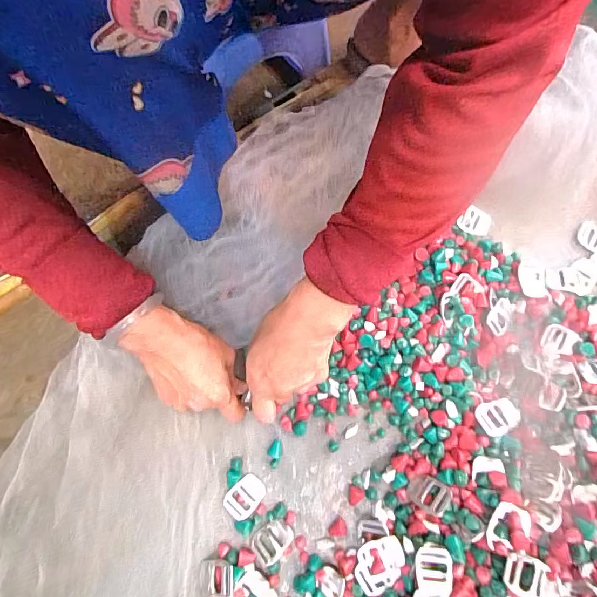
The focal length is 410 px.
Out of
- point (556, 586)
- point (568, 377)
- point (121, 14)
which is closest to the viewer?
point (121, 14)

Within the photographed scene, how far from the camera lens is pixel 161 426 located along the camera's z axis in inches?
15.95

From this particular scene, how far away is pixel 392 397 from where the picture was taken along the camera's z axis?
1.380 feet

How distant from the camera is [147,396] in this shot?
406 millimetres

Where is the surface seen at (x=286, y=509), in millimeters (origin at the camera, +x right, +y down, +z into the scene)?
(-12, 202, 394)

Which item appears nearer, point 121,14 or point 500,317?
point 121,14

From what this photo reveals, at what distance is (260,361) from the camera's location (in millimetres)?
352

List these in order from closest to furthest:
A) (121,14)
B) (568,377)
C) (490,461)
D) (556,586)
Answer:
(121,14) → (556,586) → (490,461) → (568,377)

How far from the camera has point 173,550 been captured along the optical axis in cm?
37.3

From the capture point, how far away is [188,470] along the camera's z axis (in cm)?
39.9

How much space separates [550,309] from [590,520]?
0.21 metres

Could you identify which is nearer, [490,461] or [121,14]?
[121,14]

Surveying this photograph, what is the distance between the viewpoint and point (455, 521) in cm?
36.8

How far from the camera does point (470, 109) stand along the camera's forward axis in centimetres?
21.1

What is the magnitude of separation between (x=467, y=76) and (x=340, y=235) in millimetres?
120

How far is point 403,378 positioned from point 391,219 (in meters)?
0.20

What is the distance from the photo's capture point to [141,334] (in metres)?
0.34

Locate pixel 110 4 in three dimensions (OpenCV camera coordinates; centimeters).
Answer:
(-7.9, -12.3, 17.2)

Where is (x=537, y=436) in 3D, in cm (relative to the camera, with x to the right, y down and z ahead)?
(22.6, 13.1, 39.0)

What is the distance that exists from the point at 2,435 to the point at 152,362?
0.20 meters

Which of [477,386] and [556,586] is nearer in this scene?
[556,586]

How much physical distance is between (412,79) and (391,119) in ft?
0.09

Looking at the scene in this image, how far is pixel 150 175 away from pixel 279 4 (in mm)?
280
